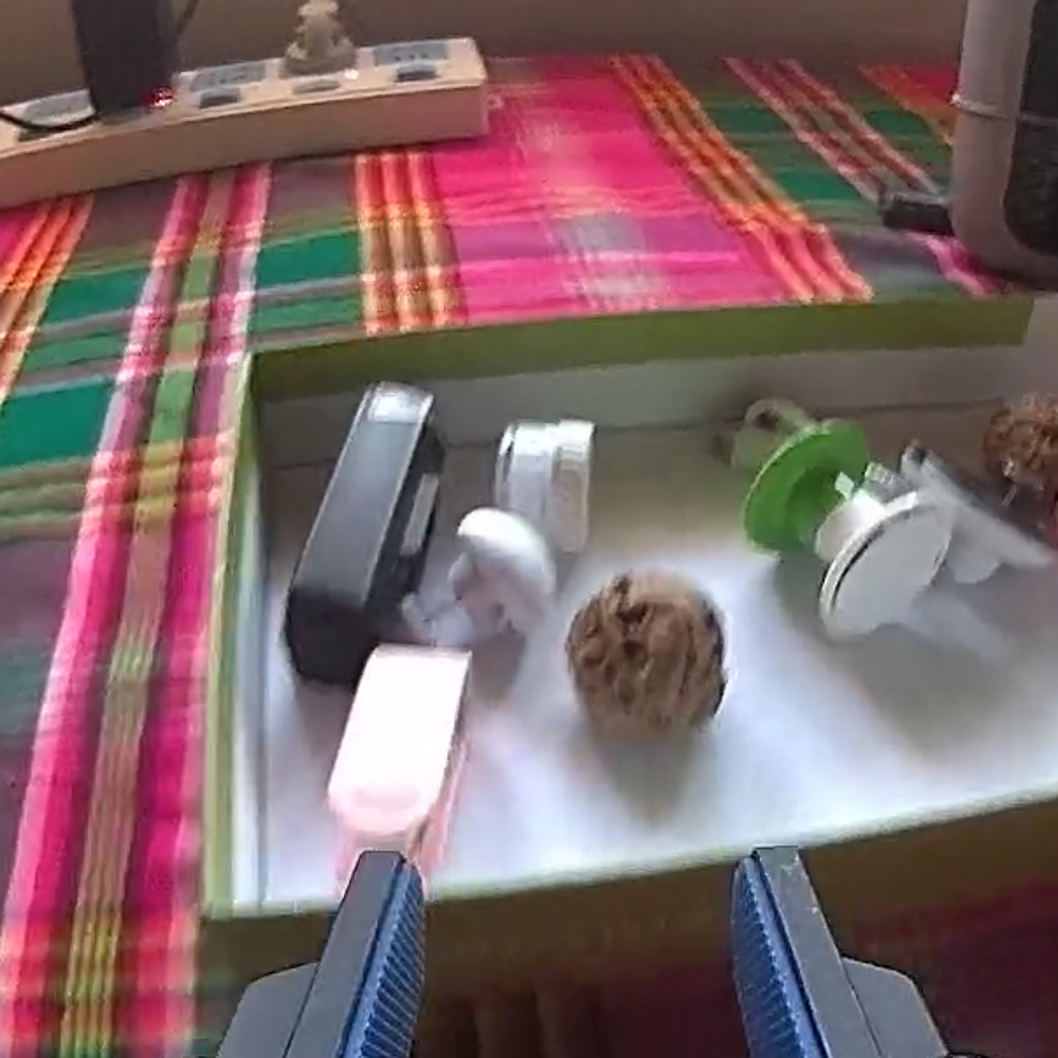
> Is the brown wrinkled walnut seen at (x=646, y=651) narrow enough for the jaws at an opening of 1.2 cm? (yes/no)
No
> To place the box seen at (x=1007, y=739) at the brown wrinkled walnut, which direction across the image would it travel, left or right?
Left
